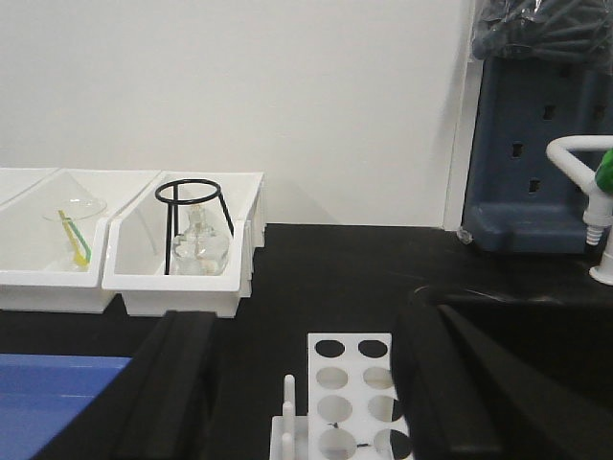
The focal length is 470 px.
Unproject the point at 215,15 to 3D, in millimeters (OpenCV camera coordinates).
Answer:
(-135, -289, 686)

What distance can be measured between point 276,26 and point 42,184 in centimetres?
40.1

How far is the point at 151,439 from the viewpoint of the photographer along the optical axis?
68 millimetres

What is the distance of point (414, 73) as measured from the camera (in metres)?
0.70

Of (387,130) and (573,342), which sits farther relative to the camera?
(387,130)

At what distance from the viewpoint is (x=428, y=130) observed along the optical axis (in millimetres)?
734

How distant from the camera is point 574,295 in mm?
610

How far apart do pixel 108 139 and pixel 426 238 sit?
53.7cm

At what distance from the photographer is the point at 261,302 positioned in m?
0.60

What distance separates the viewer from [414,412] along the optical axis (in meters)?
0.09

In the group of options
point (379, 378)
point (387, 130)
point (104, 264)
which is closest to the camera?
point (379, 378)

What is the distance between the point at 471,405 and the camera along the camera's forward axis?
0.261ft

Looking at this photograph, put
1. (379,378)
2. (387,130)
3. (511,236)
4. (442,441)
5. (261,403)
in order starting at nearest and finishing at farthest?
(442,441) → (379,378) → (261,403) → (511,236) → (387,130)

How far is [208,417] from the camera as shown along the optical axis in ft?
0.31

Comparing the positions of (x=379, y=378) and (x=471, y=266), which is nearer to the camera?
(x=379, y=378)

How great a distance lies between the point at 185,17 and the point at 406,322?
2.276 ft

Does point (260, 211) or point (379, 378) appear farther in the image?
point (260, 211)

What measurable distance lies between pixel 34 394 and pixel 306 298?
0.30 meters

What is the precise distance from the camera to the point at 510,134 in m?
0.70

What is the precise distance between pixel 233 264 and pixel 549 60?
47.3 cm

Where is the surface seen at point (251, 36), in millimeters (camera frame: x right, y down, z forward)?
(-84, -262, 695)

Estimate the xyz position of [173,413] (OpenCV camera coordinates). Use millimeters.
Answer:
(-21, 31, 74)

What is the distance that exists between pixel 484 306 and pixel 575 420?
1.850 ft
